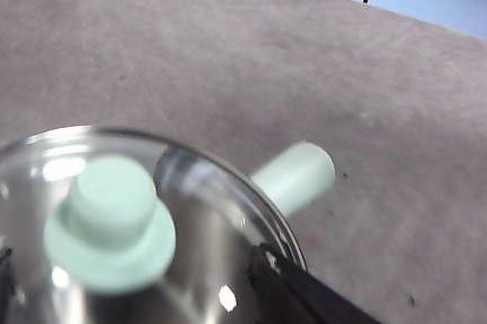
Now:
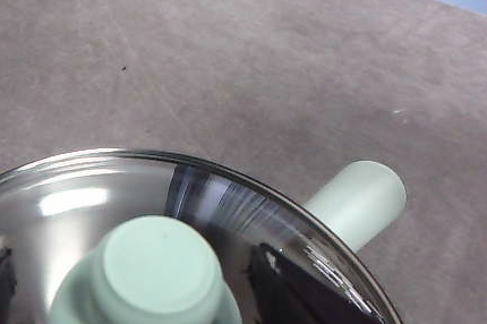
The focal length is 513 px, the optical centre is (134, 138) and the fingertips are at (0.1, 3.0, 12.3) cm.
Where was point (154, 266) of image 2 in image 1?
[110, 184]
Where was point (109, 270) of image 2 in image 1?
[80, 187]
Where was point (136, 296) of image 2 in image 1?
[97, 200]
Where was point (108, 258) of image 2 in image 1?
[80, 180]
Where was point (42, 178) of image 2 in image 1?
[40, 150]
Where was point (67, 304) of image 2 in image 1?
[56, 220]
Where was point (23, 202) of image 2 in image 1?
[23, 170]
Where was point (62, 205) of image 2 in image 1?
[58, 170]
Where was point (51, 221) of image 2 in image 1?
[50, 181]
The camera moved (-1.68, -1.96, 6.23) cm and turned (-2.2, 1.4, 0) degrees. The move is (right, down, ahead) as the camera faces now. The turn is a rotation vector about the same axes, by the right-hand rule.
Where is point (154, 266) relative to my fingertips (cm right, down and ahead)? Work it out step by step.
In image 1: (110, 184)
Lens distortion: small
Corrected for the turn = (110, 184) rotated by (2.2, -1.4, 0) degrees = (98, 164)
Disparity in y = 164 - 266 = -102 px
Pixels from centre = 164 - 138 = 26 px
Depth = (focal length * move down - pixels from centre * move ahead) / disparity = (513 * (-1.96) - 26 * 6.23) / (-102) = (-1005.48 - 161.98) / (-102) = -1167.46 / (-102) = 11.4 cm
Right of the camera = (x - centre x) * depth / focal length = (154 - 134) * 11.4 / 513 = 0.4 cm
Down from the camera = (y - centre y) * depth / focal length = (266 - 138) * 11.4 / 513 = 2.8 cm
Offset = (right, down, depth) - fingertips = (0.4, 2.8, 11.4) - (0.1, 3.0, 12.3) = (0.3, -0.2, -0.9) cm
Would closing now pinch that exact spot? yes
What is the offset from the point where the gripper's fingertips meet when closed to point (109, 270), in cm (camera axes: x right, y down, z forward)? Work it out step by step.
In image 1: (80, 187)
Lens distortion: small
Corrected for the turn = (80, 187) rotated by (2.2, -1.4, 0) degrees = (67, 167)
Disparity in y = 167 - 270 = -103 px
Pixels from centre = 167 - 138 = 29 px
Depth = (focal length * move down - pixels from centre * move ahead) / disparity = (513 * (-1.96) - 29 * 6.23) / (-103) = (-1005.48 - 180.67) / (-103) = -1186.15 / (-103) = 11.5 cm
Right of the camera = (x - centre x) * depth / focal length = (109 - 134) * 11.5 / 513 = -0.6 cm
Down from the camera = (y - centre y) * depth / focal length = (270 - 138) * 11.5 / 513 = 3.0 cm
Offset = (right, down, depth) - fingertips = (-0.6, 3.0, 11.5) - (0.1, 3.0, 12.3) = (-0.7, 0.0, -0.8) cm
Would closing now pinch that exact spot? yes
